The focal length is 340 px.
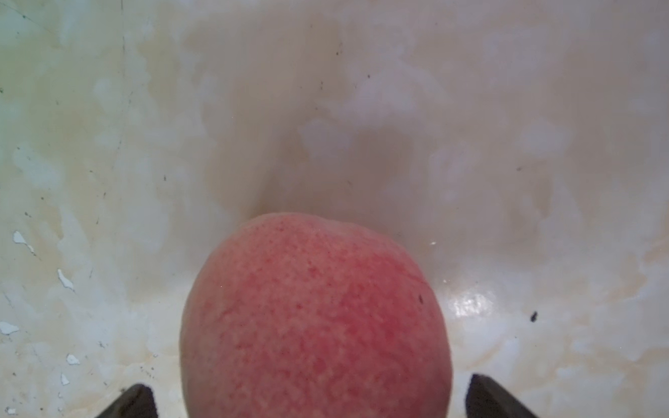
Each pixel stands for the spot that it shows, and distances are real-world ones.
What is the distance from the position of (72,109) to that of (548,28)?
19.4cm

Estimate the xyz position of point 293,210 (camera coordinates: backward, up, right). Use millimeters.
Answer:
(-143, -1, -18)

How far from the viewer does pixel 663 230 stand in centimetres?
13.9

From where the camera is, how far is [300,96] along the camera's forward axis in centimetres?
13.7

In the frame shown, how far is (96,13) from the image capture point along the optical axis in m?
0.133

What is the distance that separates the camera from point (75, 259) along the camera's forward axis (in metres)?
0.150

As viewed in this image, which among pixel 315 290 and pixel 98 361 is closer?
pixel 315 290

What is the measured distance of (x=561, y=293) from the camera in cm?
14.3

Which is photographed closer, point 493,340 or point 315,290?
point 315,290

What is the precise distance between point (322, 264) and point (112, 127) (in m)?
0.117

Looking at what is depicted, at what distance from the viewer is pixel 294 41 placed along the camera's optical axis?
0.134 m

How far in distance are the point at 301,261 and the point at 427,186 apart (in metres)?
0.074

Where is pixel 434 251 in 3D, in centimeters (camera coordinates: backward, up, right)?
(-14.3, -1.6, 4.1)

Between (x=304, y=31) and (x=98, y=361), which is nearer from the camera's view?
(x=304, y=31)

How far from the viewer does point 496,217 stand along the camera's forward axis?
14.0 centimetres

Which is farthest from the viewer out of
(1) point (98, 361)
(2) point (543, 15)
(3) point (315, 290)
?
(1) point (98, 361)

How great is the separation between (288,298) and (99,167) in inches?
4.62

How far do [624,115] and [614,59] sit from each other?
0.77 inches

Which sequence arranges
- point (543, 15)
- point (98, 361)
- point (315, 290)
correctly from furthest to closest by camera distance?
point (98, 361) > point (543, 15) > point (315, 290)

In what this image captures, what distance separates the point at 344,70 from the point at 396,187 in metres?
0.048

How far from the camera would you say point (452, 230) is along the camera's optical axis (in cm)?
14.2

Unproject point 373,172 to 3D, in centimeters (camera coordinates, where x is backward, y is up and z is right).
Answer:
(-14.0, 1.4, 1.5)

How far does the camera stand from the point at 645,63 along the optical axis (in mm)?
132
